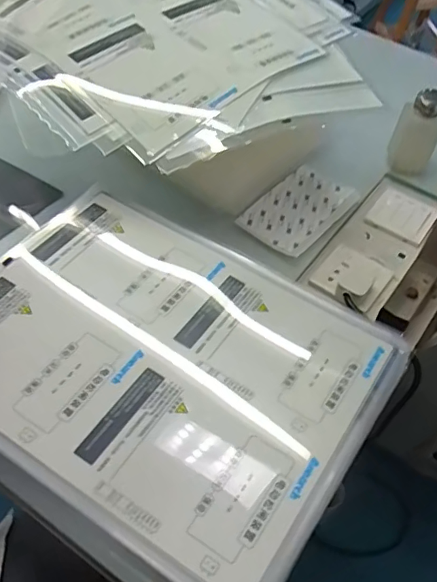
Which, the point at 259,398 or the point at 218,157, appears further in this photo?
the point at 218,157

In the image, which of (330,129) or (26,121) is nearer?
(330,129)

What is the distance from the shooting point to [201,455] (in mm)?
387

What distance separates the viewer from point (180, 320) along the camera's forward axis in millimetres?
479

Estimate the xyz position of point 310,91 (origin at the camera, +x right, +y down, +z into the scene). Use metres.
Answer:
(0.106, -0.222, 0.600)

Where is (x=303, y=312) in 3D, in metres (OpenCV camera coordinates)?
(0.087, 0.024, 0.497)

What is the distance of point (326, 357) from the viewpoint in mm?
455

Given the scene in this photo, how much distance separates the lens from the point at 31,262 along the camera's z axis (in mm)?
516

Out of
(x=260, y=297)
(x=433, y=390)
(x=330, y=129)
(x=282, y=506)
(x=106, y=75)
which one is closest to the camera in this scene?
(x=282, y=506)

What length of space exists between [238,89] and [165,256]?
20.7cm

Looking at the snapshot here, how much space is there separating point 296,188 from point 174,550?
0.553 meters

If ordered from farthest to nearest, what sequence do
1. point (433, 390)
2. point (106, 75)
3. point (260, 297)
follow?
1. point (433, 390)
2. point (106, 75)
3. point (260, 297)

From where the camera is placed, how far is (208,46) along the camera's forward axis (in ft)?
2.077

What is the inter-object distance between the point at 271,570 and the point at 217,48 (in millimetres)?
571

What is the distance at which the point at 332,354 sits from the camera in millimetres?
457

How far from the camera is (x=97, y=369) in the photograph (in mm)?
437

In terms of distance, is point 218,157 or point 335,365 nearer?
point 335,365

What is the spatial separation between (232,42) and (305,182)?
0.217m

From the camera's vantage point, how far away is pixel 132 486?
37.2 cm

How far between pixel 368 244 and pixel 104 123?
38.0 cm

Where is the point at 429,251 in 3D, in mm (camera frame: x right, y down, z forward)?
(268, -46, 634)

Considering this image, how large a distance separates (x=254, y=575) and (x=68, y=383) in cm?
22.3

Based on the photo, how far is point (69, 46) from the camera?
0.647 m
